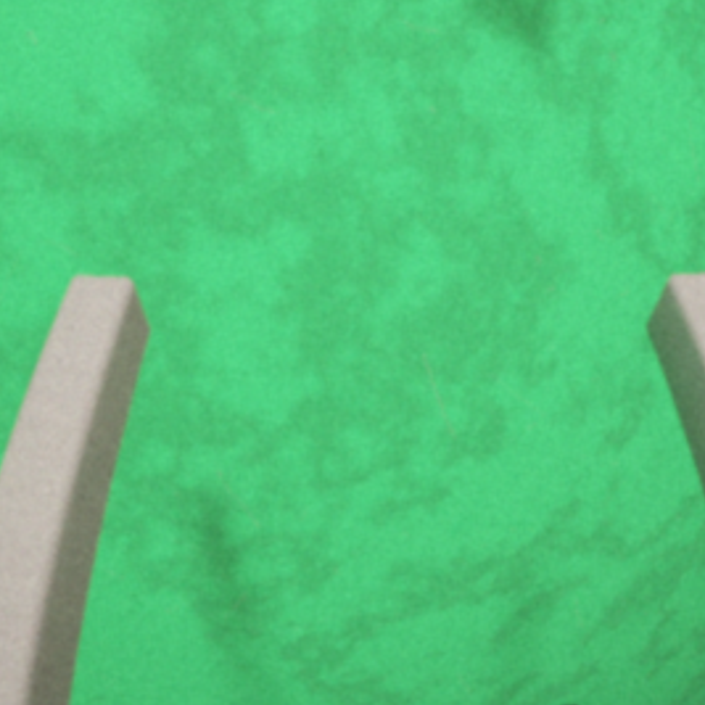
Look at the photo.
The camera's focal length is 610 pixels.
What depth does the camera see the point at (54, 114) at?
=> The camera is 5 in from the point at (54, 114).
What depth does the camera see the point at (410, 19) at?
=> The camera is 6 in from the point at (410, 19).
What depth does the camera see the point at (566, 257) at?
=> The camera is 8 in from the point at (566, 257).
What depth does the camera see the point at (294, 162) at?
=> The camera is 6 in from the point at (294, 162).
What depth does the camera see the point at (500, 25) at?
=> The camera is 6 in from the point at (500, 25).
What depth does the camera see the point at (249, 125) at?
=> The camera is 6 in from the point at (249, 125).
